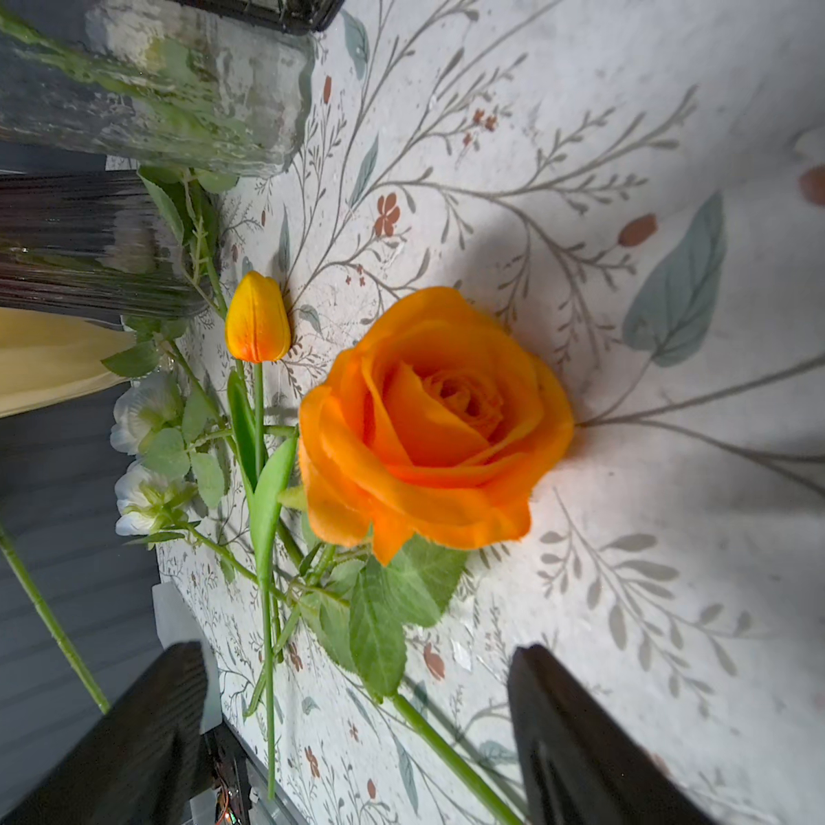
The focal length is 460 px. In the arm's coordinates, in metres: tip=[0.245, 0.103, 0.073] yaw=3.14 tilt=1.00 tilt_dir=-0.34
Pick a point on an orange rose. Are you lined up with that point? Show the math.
Orange rose: pixel (437, 416)
Going straight down, the gripper lands at: (562, 566)
Error right in the picture ≈ -0.011 m
Error up in the picture ≈ 0.043 m
Picture right, in the arm's axes = (cos(yaw), sin(yaw)) = (cos(3.14), sin(3.14)) = (-1.000, 0.002)
Picture up, in the arm's axes = (-sin(yaw), cos(yaw)) = (-0.002, -1.000)
Move = error right × picture right + error up × picture up = -0.011 × (-1.000, 0.002) + 0.043 × (-0.002, -1.000) = (0.011, -0.043) m
Target = tip + move = (0.245, 0.103) + (0.011, -0.043) = (0.256, 0.060) m
Distance to move = √(0.011² + (-0.043)²) = 0.044 m
Lined up (within 0.02 m)? 0.044 ≥ 0.02, so no
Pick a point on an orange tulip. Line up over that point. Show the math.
Orange tulip: pixel (258, 339)
Going straight down, the gripper lands at: (562, 566)
Error right in the picture ≈ -0.164 m
Error up in the picture ≈ 0.053 m
Picture right, in the arm's axes = (cos(yaw), sin(yaw)) = (cos(3.14), sin(3.14)) = (-1.000, 0.002)
Picture up, in the arm's axes = (-sin(yaw), cos(yaw)) = (-0.002, -1.000)
Move = error right × picture right + error up × picture up = -0.164 × (-1.000, 0.002) + 0.053 × (-0.002, -1.000) = (0.164, -0.053) m
Target = tip + move = (0.245, 0.103) + (0.164, -0.053) = (0.409, 0.050) m
Distance to move = √(0.164² + (-0.053)²) = 0.172 m
Lined up to begin with (within 0.02 m)? 0.172 ≥ 0.02, so no
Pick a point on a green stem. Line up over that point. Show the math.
Green stem: pixel (410, 714)
Going straight down, the gripper lands at: (562, 566)
Error right in the picture ≈ -0.059 m
Error up in the picture ≈ -0.088 m
Picture right, in the arm's axes = (cos(yaw), sin(yaw)) = (cos(3.14), sin(3.14)) = (-1.000, 0.002)
Picture up, in the arm's axes = (-sin(yaw), cos(yaw)) = (-0.002, -1.000)
Move = error right × picture right + error up × picture up = -0.059 × (-1.000, 0.002) + (-0.088) × (-0.002, -1.000) = (0.059, 0.088) m
Target = tip + move = (0.245, 0.103) + (0.059, 0.088) = (0.304, 0.191) m
Distance to move = √(0.059² + 0.088²) = 0.106 m
Lined up to begin with (within 0.02 m)? 0.106 ≥ 0.02, so no
